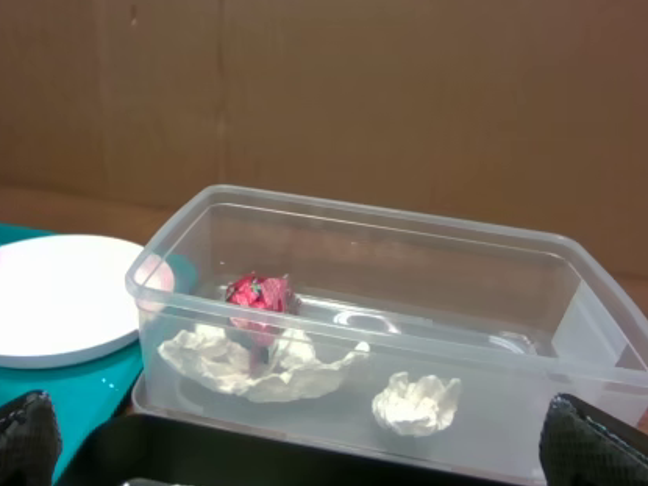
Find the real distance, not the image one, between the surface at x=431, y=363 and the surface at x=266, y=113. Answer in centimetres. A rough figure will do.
Roughly 39 centimeters
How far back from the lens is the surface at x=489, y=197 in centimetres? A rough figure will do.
Roughly 60 centimeters
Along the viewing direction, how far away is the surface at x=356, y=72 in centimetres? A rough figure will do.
Roughly 55 centimeters
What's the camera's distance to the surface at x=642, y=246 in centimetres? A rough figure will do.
Roughly 61 centimeters
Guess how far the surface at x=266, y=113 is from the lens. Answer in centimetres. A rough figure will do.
Roughly 58 centimeters
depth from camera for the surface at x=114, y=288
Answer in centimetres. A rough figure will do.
Roughly 45 centimeters
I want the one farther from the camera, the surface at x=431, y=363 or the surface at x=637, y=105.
The surface at x=637, y=105
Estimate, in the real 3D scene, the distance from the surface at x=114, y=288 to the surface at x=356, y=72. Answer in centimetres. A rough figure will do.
Roughly 34 centimeters
